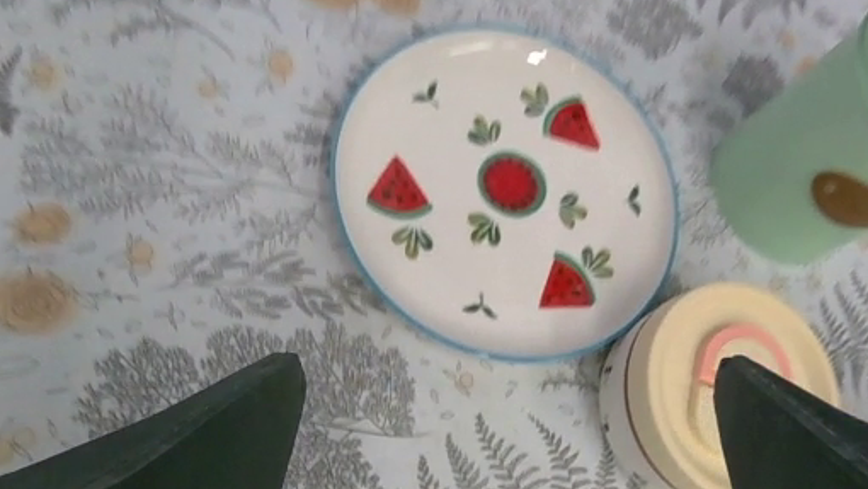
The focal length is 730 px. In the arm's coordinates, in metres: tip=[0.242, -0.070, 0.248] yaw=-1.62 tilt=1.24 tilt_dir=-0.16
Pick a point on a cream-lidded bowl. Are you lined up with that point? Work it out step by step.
Cream-lidded bowl: at (725, 319)
Where the gripper would land if it went straight down: (365, 471)
Error right in the picture ≈ 0.171 m
Error up in the picture ≈ 0.077 m
Picture right, in the arm's axes = (cos(yaw), sin(yaw)) = (cos(-1.62), sin(-1.62)) = (-0.049, -0.999)
Picture up, in the arm's axes = (-sin(yaw), cos(yaw)) = (0.999, -0.049)
Move = error right × picture right + error up × picture up = 0.171 × (-0.049, -0.999) + 0.077 × (0.999, -0.049) = (0.069, -0.175) m
Target = tip + move = (0.242, -0.070) + (0.069, -0.175) = (0.311, -0.245) m
Length of the move = √(0.069² + (-0.175)²) = 0.188 m
Lined up (within 0.02 m)? 0.188 ≥ 0.02, so no
